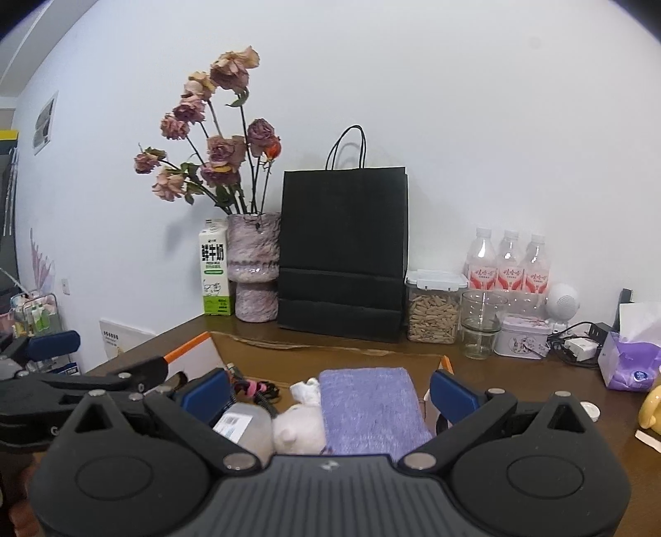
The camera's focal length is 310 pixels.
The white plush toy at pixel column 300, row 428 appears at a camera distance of 26.6 centimetres.
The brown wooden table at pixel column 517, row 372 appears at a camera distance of 44.3 centimetres.
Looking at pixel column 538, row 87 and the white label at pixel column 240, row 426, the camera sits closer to the white label at pixel column 240, row 426.
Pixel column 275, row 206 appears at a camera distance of 71.6 centimetres.
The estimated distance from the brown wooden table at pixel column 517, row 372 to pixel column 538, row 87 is 62.3 centimetres.
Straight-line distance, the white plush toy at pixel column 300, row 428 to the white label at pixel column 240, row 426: 5.9 centimetres.
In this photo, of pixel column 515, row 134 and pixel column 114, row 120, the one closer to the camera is pixel column 515, row 134.
